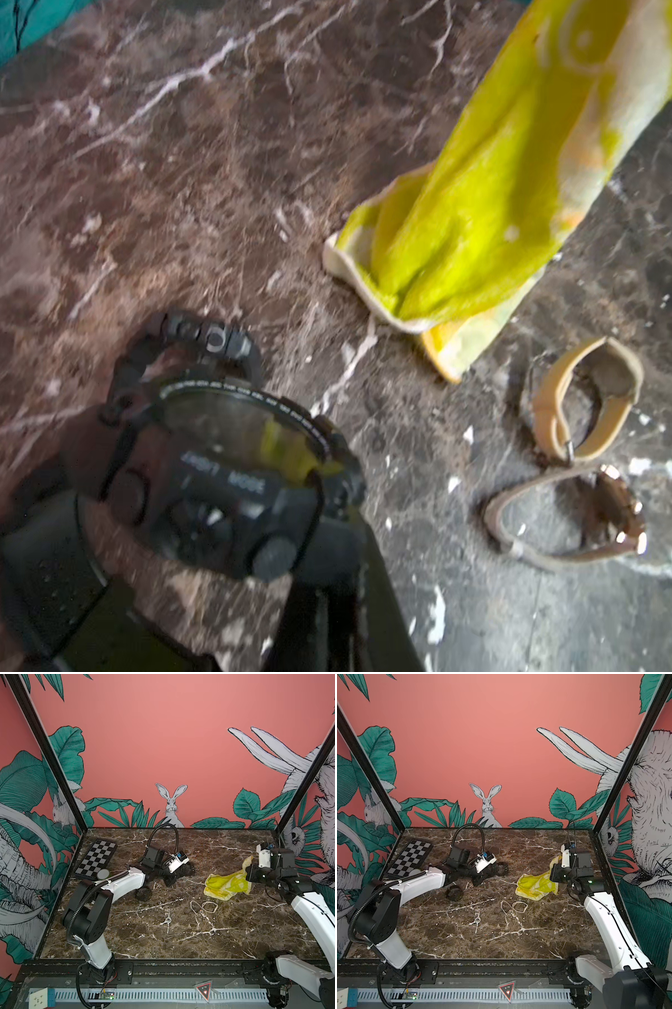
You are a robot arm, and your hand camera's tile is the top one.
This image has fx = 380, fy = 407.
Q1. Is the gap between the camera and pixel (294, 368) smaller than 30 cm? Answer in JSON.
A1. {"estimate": true}

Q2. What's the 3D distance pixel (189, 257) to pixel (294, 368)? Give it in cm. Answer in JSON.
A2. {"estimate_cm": 10.4}

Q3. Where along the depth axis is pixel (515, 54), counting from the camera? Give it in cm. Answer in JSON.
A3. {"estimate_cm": 17.7}

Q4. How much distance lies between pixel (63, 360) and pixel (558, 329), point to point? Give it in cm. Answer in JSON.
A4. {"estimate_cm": 31.0}

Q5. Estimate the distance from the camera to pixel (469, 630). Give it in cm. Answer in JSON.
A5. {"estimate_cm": 18.5}

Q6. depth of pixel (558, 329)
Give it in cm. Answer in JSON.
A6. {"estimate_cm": 25.5}

